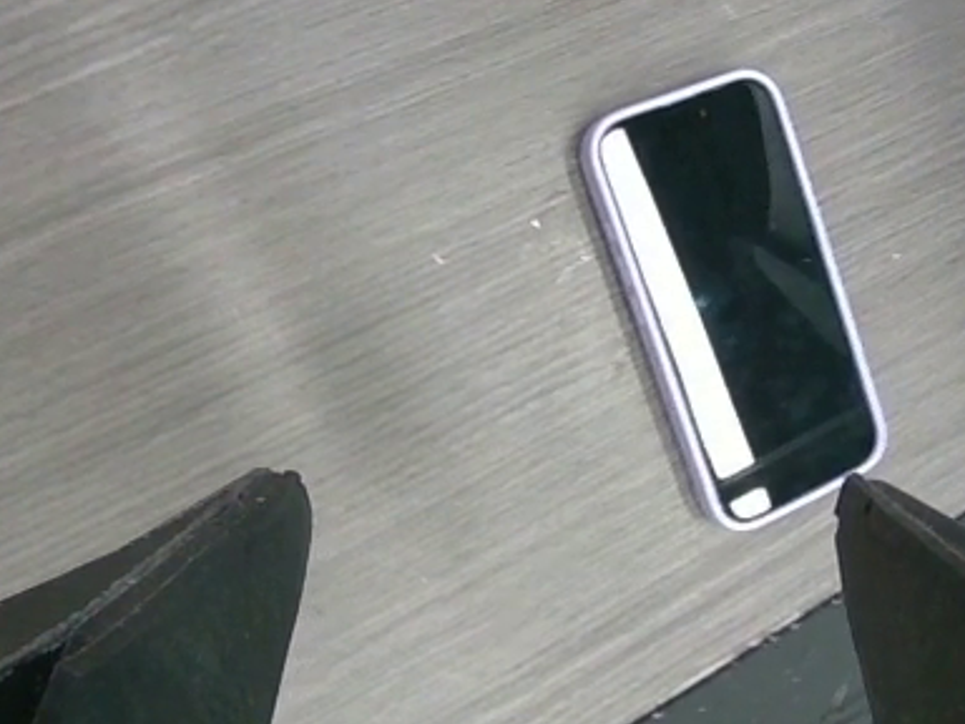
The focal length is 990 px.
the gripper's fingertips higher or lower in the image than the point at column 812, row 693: higher
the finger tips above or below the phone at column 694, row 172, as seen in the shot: below
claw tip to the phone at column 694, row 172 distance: 206 mm
